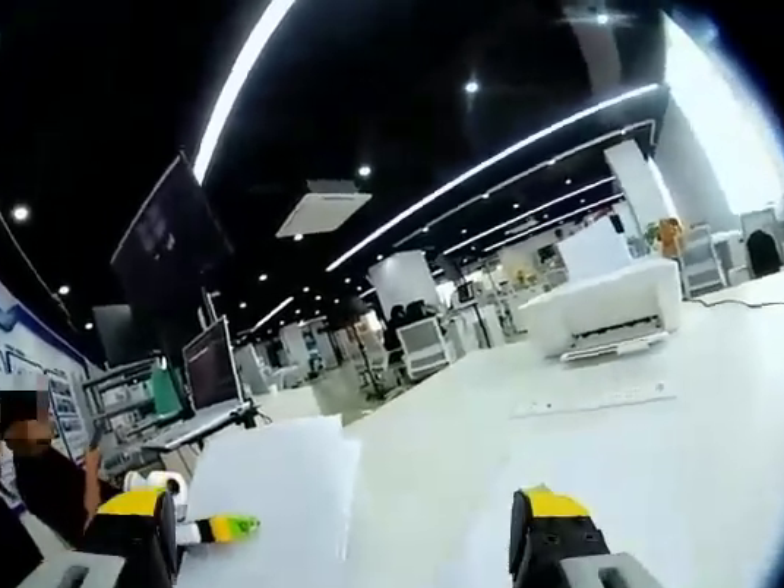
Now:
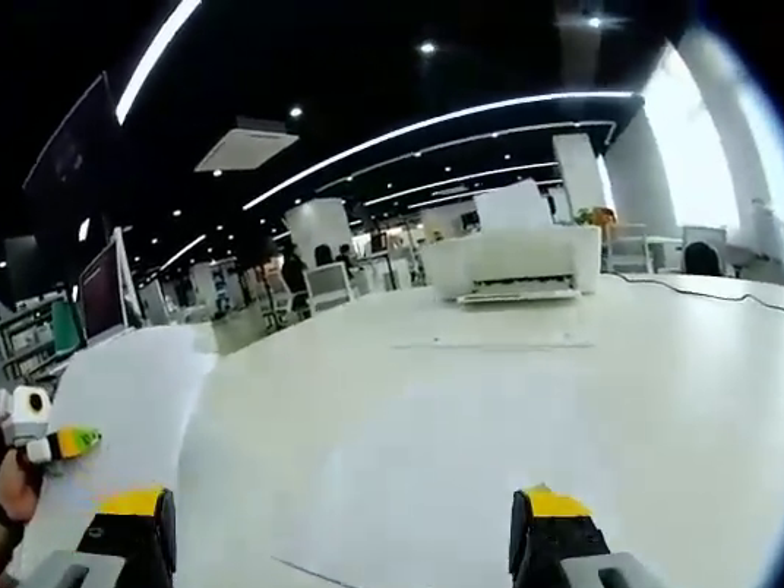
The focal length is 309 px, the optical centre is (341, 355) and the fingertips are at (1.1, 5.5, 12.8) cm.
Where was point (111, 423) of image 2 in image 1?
[265, 508]
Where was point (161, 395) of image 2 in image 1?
[319, 485]
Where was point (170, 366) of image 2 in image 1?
[320, 454]
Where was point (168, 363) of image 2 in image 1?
[318, 451]
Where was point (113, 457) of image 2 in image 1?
[266, 540]
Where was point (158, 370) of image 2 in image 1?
[307, 458]
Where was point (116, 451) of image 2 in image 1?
[269, 534]
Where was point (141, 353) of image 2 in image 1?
[290, 444]
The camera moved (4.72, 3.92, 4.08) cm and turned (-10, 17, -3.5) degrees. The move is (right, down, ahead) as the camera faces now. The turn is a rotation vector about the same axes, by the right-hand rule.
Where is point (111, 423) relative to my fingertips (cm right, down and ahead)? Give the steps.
Match in image 1: (265, 508)
Lens distortion: too large to triangulate
Depth ≈ 22.1 cm
Right of the camera ≈ -21.1 cm
Down from the camera ≈ 6.3 cm
From the fingertips = (right, down, depth) - fingertips = (-21.1, 6.3, 22.1) - (1.1, 5.5, 12.8) = (-22.2, 0.8, 9.3) cm
Between the fingers? no
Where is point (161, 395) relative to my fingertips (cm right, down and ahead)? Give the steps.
Match in image 1: (319, 485)
Lens distortion: too large to triangulate
Depth ≈ 24.1 cm
Right of the camera ≈ -16.1 cm
Down from the camera ≈ 3.6 cm
From the fingertips = (right, down, depth) - fingertips = (-16.1, 3.6, 24.1) - (1.1, 5.5, 12.8) = (-17.2, -1.9, 11.3) cm
Between the fingers? no
